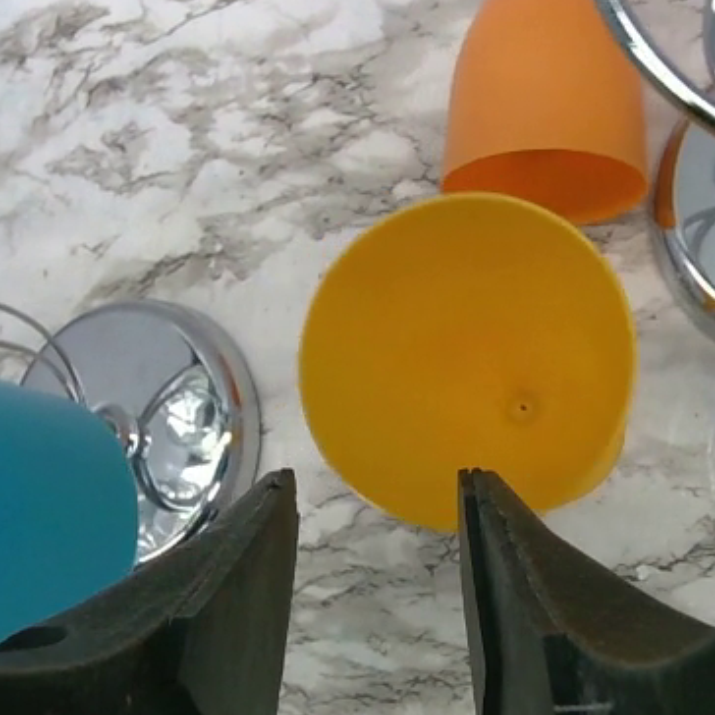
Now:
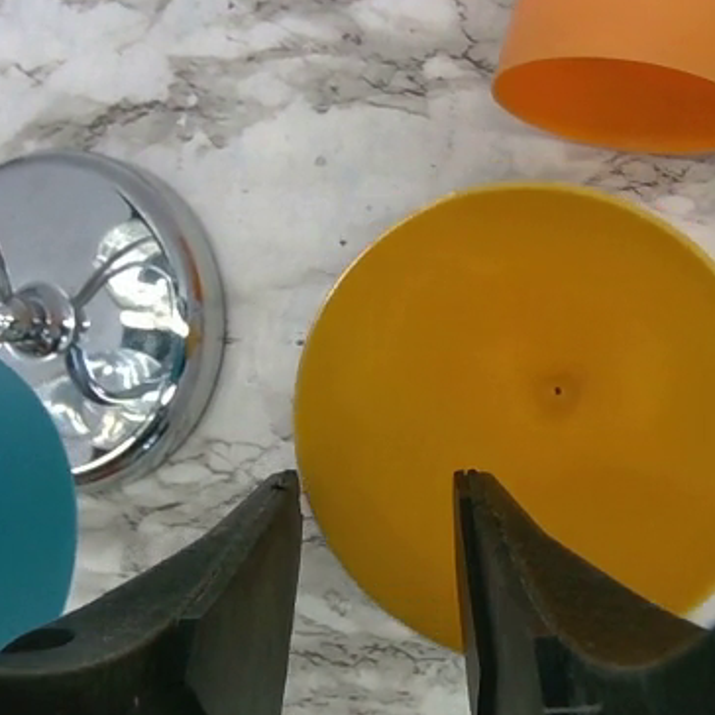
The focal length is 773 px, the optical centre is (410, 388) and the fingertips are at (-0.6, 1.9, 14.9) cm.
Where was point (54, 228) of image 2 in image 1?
[118, 361]
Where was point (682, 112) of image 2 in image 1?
[594, 186]
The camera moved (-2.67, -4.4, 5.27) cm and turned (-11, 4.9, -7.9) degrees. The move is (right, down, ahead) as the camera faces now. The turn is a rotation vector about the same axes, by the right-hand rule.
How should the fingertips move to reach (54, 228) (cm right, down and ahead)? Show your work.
In image 1: (118, 361)
Lens distortion: small
With the camera's turn undone = (118, 361) rotated by (11, -4.9, 7.9) degrees = (47, 158)
Disparity in y = 158 - 228 = -70 px
Pixels from centre = 158 - 388 = -230 px
Depth = (focal length * move down - pixels from centre * move ahead) / disparity = (773 * (-4.4) - (-230) * 5.27) / (-70) = (-3401.2 - (-1212.1)) / (-70) = -2189.1 / (-70) = 31.3 cm
Right of the camera: about -14.6 cm
Down from the camera: about -6.5 cm
Offset = (right, down, depth) - fingertips = (-14.6, -6.5, 31.3) - (-0.6, 1.9, 14.9) = (-14.0, -8.4, 16.4) cm
Between the fingers? no
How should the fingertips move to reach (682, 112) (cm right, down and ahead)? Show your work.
In image 1: (594, 186)
Lens distortion: small
With the camera's turn undone = (594, 186) rotated by (11, -4.9, 7.9) degrees = (573, 48)
Disparity in x = 573 - 682 = -109 px
Pixels from centre = 573 - 410 = 163 px
Depth = (focal length * move right - pixels from centre * move ahead) / disparity = (773 * (-2.67) - 163 * 5.27) / (-109) = (-2063.91 - 859.01) / (-109) = -2922.92 / (-109) = 26.8 cm
Right of the camera = (x - centre x) * depth / focal length = (682 - 410) * 26.8 / 773 = 9.4 cm
Down from the camera = (y - centre y) * depth / focal length = (112 - 388) * 26.8 / 773 = -9.6 cm
Offset = (right, down, depth) - fingertips = (9.4, -9.6, 26.8) - (-0.6, 1.9, 14.9) = (10.0, -11.5, 11.9) cm
Between the fingers? no
